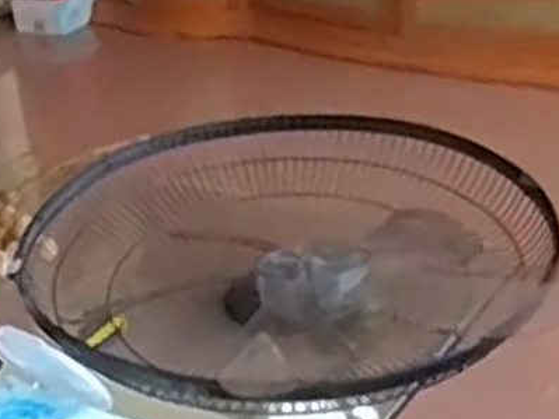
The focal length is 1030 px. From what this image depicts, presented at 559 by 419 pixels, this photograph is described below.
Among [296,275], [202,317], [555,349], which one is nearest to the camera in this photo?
[296,275]

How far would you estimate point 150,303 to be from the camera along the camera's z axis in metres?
0.886

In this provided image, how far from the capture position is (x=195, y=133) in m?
1.042

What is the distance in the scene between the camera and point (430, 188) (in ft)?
3.359

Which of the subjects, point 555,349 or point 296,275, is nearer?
point 296,275

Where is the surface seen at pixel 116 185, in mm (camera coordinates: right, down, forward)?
(-155, -23, 974)

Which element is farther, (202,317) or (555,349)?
(555,349)

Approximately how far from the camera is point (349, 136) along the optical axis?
104.9 centimetres

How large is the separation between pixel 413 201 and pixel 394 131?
0.071m

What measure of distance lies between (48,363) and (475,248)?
395 mm

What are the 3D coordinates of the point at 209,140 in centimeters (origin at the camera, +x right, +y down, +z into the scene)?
(-7.1, -6.9, 104.1)

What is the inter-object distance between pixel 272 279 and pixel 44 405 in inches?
7.82

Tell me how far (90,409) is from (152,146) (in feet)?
1.264

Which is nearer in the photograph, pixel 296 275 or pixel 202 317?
pixel 296 275

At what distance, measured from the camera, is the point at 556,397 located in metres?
1.525

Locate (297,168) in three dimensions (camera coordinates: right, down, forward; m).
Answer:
(0.018, -0.040, 1.036)

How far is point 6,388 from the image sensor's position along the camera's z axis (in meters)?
0.723

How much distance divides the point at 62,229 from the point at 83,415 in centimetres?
26.6

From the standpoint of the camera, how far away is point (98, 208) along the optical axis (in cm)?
94.6

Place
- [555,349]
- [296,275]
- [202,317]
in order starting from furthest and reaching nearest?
[555,349]
[202,317]
[296,275]

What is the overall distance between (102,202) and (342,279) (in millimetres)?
276

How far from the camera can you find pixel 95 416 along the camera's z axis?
0.685 meters

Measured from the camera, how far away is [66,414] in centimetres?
68.5
